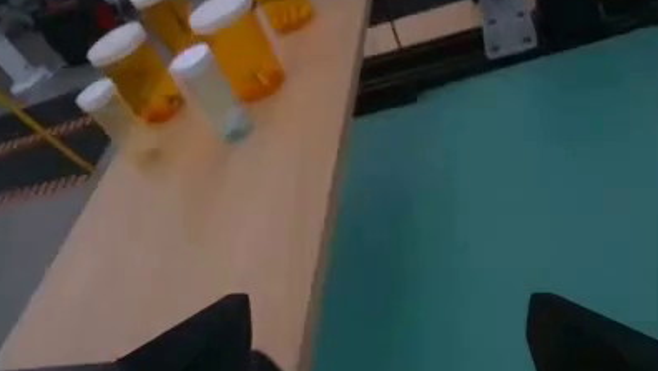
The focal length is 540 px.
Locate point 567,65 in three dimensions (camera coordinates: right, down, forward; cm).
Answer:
(23.0, -11.5, 52.1)

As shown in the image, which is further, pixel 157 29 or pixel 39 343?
pixel 157 29

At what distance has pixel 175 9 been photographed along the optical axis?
46.9 centimetres

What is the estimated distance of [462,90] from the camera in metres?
0.560

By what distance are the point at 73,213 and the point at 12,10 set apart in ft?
8.418

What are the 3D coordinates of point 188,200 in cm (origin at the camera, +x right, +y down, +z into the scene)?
(-8.9, 1.0, 34.3)

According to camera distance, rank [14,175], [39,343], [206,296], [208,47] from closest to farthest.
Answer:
1. [206,296]
2. [39,343]
3. [208,47]
4. [14,175]

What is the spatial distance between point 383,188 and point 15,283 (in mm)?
2266

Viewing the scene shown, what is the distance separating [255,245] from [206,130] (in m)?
0.139

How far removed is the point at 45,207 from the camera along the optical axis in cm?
261.8

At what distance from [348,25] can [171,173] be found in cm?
17.7

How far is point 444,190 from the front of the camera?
46.9cm

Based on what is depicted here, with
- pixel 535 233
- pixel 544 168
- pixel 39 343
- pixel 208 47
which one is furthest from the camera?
pixel 544 168

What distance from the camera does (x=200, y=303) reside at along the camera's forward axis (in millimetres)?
272

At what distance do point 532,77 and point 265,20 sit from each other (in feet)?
0.860

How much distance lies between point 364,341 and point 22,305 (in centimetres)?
215.5

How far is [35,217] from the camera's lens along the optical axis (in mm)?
2587

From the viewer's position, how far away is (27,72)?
396.9 centimetres

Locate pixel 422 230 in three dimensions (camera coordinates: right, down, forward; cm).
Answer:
(7.8, 3.8, 44.7)

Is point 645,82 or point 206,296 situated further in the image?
point 645,82

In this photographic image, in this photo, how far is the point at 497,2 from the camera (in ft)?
2.023

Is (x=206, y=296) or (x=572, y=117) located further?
(x=572, y=117)

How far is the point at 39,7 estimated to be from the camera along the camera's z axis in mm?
4077
